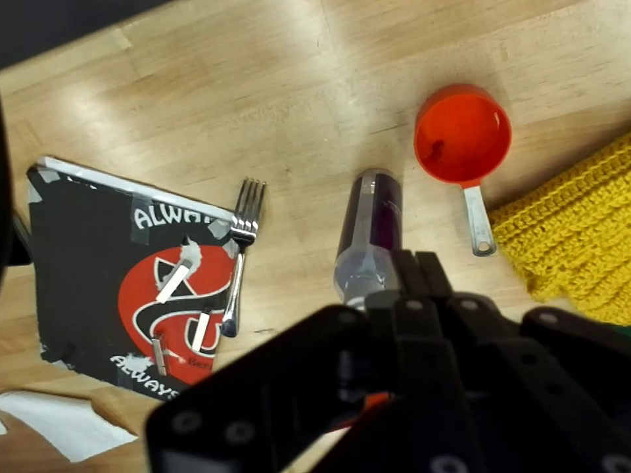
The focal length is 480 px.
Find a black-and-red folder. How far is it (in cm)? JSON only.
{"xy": [85, 263], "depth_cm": 53.3}
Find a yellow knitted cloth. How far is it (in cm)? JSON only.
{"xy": [630, 216], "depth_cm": 37.4}
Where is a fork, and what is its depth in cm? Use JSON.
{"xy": [245, 243], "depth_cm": 48.1}
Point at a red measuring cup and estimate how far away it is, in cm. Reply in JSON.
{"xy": [464, 135], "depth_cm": 40.3}
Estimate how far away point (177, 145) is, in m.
0.448
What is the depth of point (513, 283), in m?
0.473
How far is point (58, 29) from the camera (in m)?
0.410
